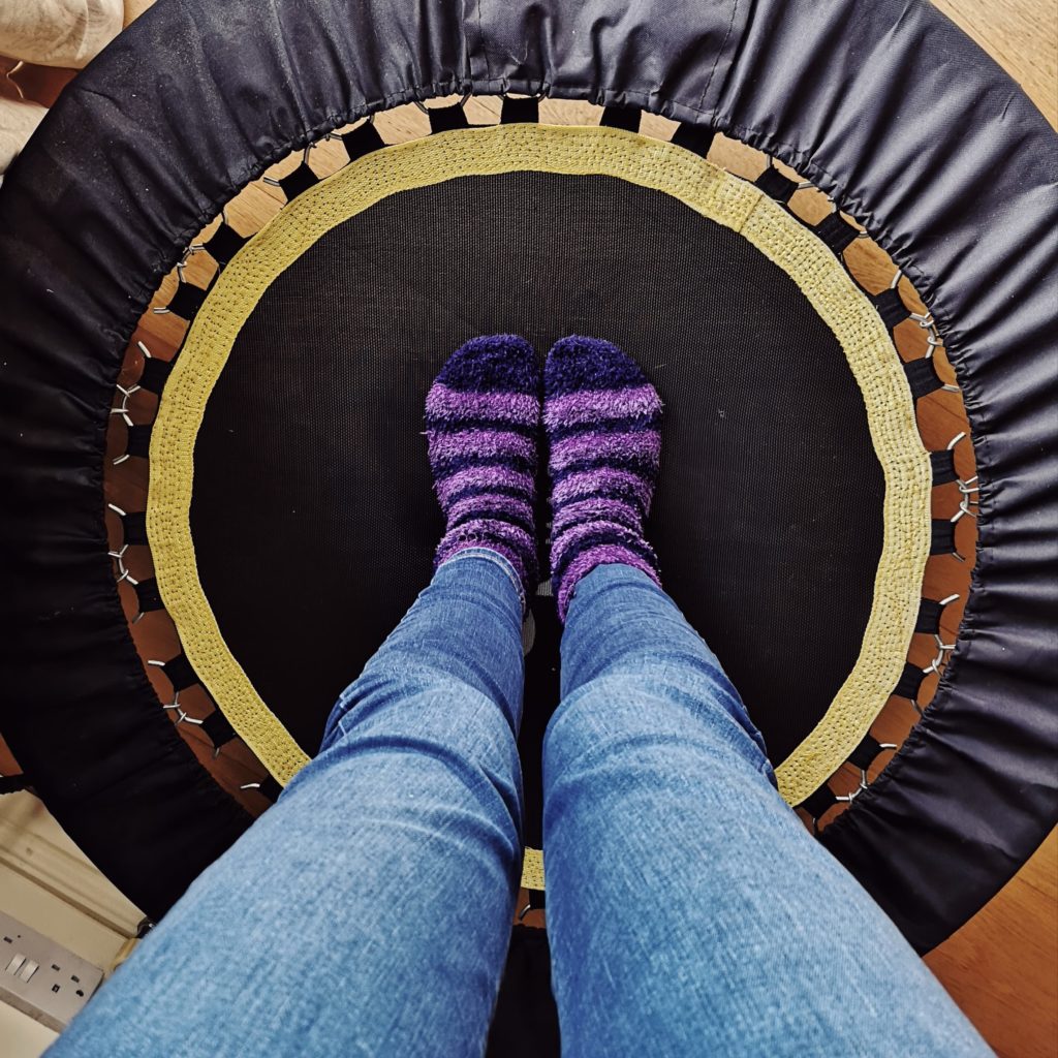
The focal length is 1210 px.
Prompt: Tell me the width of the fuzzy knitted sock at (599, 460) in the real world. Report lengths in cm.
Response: 9.5

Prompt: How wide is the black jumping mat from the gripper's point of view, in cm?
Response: 58.9

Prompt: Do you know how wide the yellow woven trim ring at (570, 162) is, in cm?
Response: 64.1

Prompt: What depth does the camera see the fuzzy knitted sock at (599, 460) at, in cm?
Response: 107.4

